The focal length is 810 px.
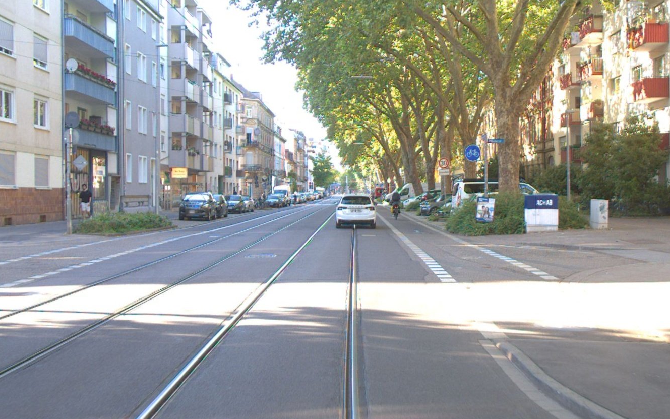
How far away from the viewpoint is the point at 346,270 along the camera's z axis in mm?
16113

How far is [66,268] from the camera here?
1753 cm

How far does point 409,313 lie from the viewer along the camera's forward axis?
10.5 meters

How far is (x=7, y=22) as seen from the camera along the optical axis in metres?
36.1

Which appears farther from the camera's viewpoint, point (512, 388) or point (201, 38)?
point (201, 38)

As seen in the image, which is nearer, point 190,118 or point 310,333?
point 310,333

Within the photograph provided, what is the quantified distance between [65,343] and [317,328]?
2.69m

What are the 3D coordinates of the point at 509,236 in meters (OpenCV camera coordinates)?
(6.20, 0.90, 28.68)

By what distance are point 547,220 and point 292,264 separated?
48.0 ft

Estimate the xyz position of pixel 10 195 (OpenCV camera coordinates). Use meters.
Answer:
(-14.21, -0.59, 36.23)

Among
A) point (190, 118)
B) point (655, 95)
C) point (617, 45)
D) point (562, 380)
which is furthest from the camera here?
point (190, 118)

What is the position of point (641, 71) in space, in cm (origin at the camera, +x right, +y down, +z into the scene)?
(1821, -782, 4770)

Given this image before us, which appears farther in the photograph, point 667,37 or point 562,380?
point 667,37

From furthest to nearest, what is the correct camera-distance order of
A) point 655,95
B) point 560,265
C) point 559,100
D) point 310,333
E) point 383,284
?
point 559,100
point 655,95
point 560,265
point 383,284
point 310,333

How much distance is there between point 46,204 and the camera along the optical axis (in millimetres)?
40303

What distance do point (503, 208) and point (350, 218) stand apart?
256 inches

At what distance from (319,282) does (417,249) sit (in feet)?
26.9

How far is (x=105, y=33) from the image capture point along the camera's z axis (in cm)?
5017

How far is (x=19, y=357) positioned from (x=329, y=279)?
698 centimetres

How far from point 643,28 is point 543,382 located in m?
41.0

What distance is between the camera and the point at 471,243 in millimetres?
24797

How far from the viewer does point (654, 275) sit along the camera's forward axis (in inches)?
565

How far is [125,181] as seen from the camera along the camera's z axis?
53329 millimetres
